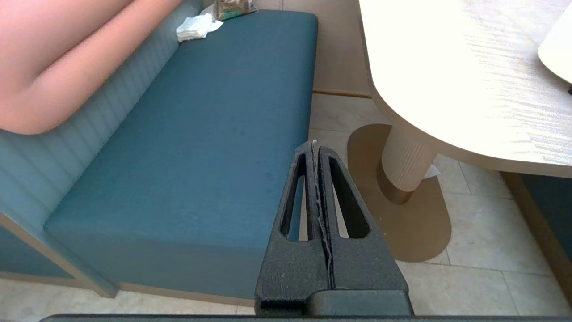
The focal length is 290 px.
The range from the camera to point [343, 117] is 150.3 centimeters.
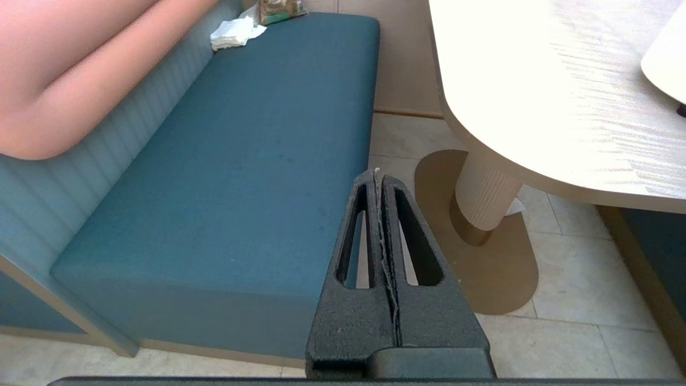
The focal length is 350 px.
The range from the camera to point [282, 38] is 114.9 centimeters.
